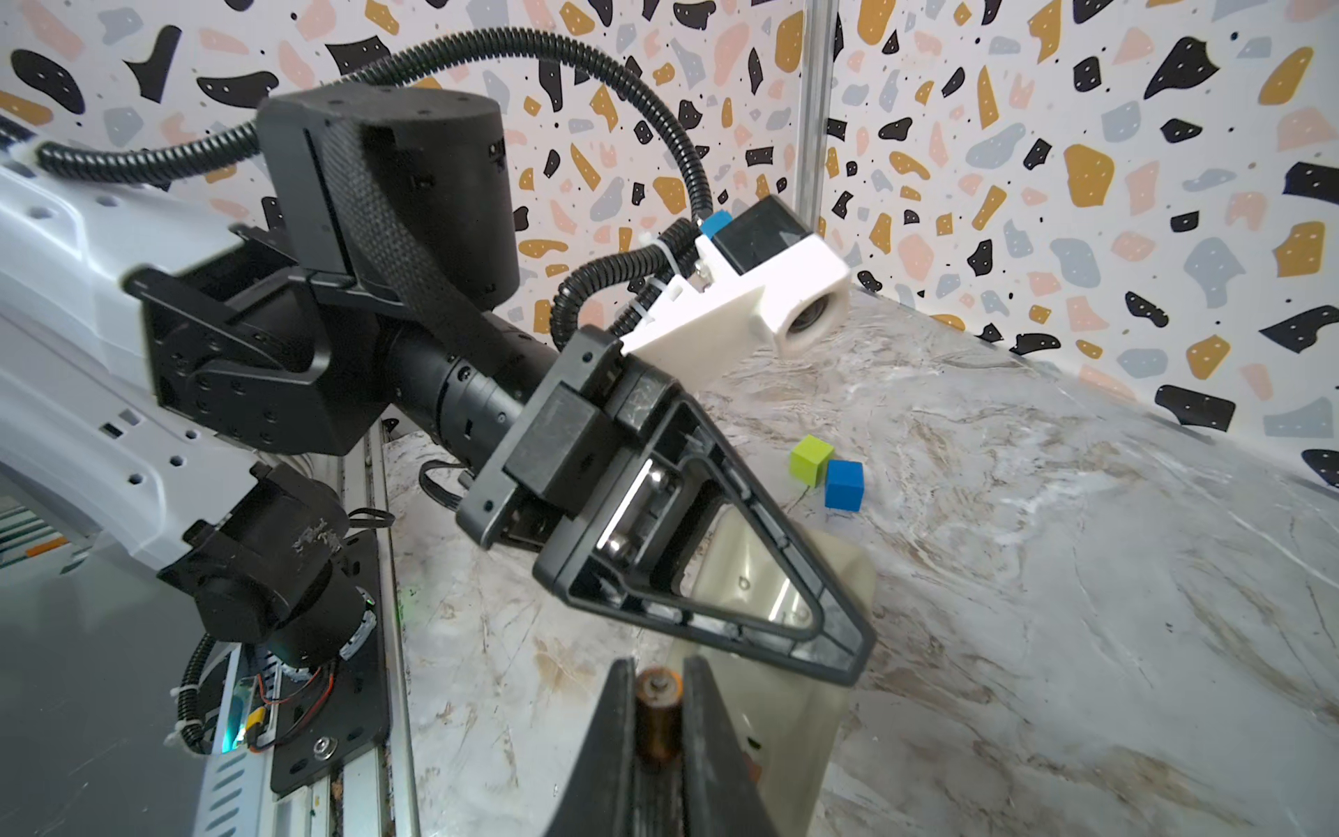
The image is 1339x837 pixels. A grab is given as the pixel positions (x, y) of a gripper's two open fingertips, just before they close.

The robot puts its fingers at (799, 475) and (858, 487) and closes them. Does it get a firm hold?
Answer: No

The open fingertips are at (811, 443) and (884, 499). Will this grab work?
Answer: No

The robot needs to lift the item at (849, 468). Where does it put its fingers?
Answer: [[808, 494], [868, 482]]

